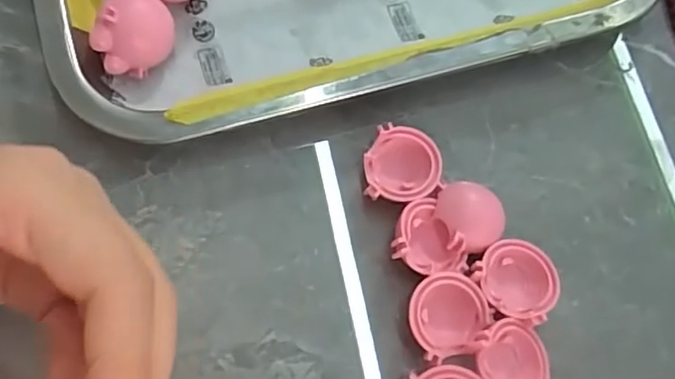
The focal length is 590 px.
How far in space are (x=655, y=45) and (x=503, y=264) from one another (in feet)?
0.434

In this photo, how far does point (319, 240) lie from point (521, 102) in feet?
0.350

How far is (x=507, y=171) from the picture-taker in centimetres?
24.4

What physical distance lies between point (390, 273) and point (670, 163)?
0.132m

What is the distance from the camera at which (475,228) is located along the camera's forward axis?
0.221m

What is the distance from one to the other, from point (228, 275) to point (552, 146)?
0.473 feet

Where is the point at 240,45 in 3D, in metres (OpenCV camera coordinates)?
(-0.042, -0.062, 0.251)

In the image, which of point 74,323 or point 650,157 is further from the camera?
point 650,157

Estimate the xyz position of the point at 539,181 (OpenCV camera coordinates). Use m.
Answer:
(0.084, -0.003, 0.244)

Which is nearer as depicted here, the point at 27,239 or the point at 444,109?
the point at 27,239

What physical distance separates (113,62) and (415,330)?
0.495 ft

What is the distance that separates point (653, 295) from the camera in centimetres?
23.3

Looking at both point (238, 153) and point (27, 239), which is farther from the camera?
point (238, 153)

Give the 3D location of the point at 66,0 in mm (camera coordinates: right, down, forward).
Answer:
(-106, -74, 229)

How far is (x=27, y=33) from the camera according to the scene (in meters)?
0.242

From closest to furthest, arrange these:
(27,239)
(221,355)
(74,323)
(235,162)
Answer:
(27,239), (74,323), (221,355), (235,162)

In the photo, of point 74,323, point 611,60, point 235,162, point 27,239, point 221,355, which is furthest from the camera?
point 611,60

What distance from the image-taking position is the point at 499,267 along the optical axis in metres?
0.223

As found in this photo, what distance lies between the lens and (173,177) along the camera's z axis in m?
0.232

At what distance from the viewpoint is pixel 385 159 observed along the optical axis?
23.2cm

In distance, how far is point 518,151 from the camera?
9.70 inches

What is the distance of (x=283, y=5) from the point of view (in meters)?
0.255

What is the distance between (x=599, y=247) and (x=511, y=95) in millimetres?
72
